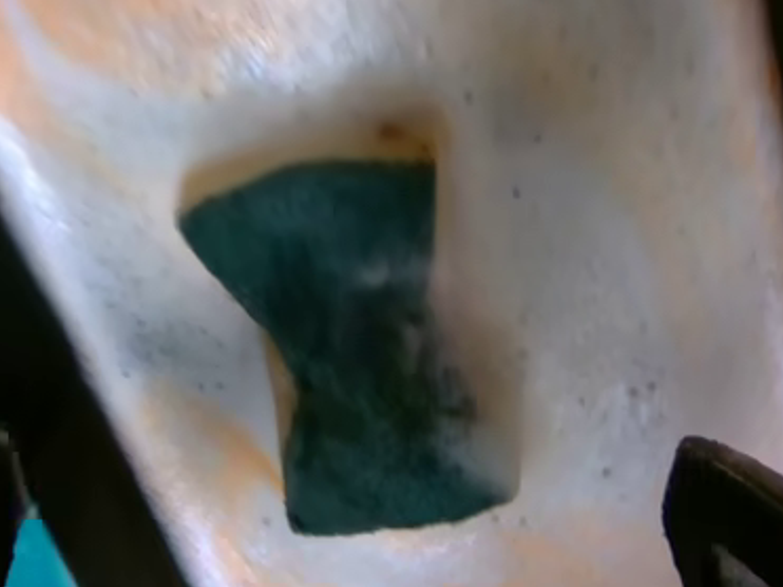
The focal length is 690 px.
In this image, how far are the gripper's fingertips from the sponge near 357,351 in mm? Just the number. 53
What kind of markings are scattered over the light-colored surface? It has small dark specks and brownish-orange stains.
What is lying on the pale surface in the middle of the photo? A dark green, pinched-in object
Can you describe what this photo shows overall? A dark green object, narrow in the middle and wider at both ends, lies on a pale, stained surface. The view is close and blurry. Dark areas show at the left and lower right, with a bit of bright teal in the lower left corner.
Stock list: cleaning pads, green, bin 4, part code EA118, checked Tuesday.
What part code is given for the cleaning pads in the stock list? The part code for the cleaning pads is EA118.
